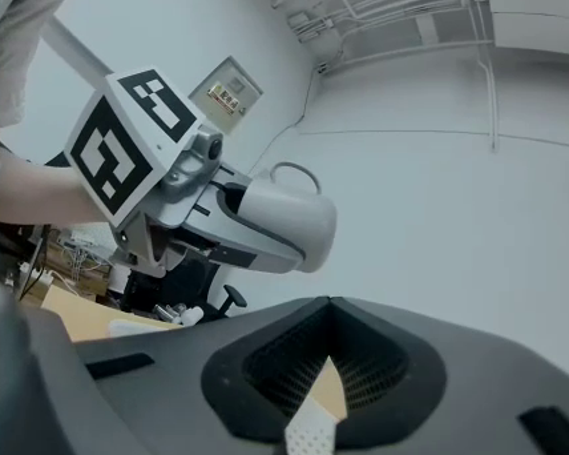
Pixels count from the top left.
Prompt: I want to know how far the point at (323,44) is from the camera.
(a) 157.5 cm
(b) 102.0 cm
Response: a

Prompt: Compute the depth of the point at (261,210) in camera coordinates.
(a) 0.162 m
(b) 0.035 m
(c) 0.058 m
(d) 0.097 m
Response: a

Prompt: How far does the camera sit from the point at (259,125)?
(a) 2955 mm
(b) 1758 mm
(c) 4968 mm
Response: b

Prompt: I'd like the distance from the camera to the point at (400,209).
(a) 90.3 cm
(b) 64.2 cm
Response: a

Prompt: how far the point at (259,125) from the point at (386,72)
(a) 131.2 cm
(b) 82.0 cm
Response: a

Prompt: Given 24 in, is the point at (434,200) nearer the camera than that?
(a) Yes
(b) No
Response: b

